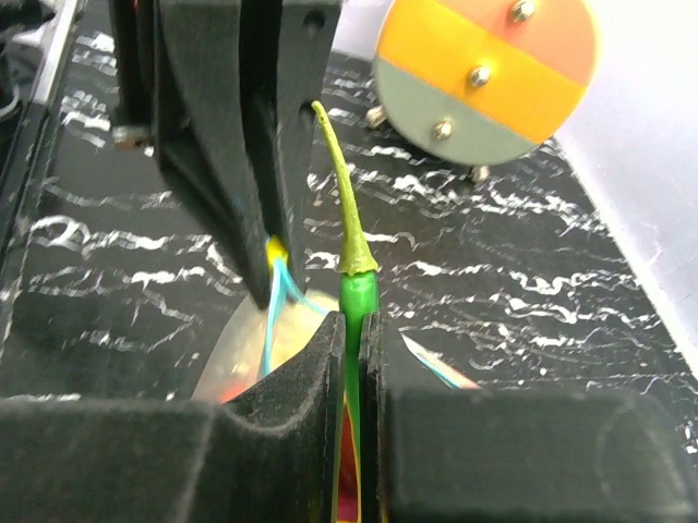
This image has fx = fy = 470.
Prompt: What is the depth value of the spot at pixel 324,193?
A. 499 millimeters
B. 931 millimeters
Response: A. 499 millimeters

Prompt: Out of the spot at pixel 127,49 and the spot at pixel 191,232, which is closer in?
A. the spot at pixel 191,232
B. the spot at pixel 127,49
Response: B. the spot at pixel 127,49

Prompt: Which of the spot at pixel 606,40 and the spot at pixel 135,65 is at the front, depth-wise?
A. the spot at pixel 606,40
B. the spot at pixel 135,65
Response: B. the spot at pixel 135,65

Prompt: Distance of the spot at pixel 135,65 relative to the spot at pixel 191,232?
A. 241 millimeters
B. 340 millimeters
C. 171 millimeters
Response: A. 241 millimeters

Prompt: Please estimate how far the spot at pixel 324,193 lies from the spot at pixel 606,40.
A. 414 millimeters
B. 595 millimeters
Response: B. 595 millimeters

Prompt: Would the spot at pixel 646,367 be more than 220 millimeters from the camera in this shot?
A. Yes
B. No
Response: A. Yes

